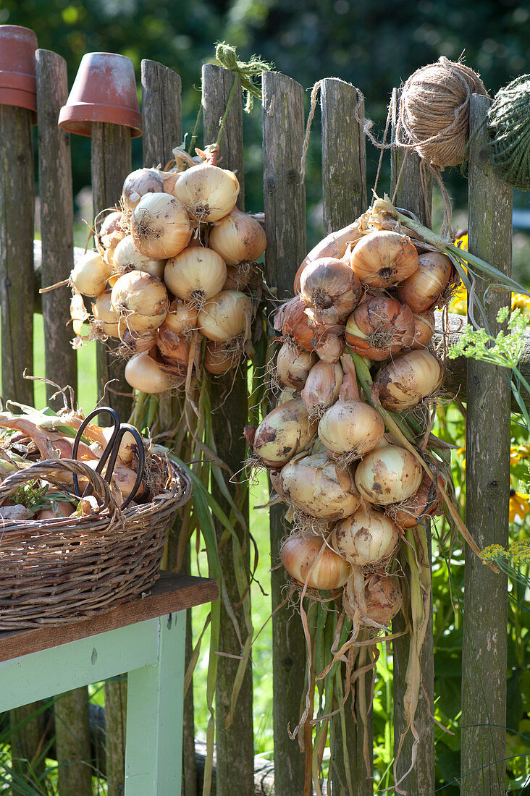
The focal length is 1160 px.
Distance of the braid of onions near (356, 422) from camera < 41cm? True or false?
False

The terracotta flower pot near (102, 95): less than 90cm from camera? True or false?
False

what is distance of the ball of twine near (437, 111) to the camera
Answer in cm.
Approximately 106cm

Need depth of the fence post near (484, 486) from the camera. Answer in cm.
Approximately 111cm

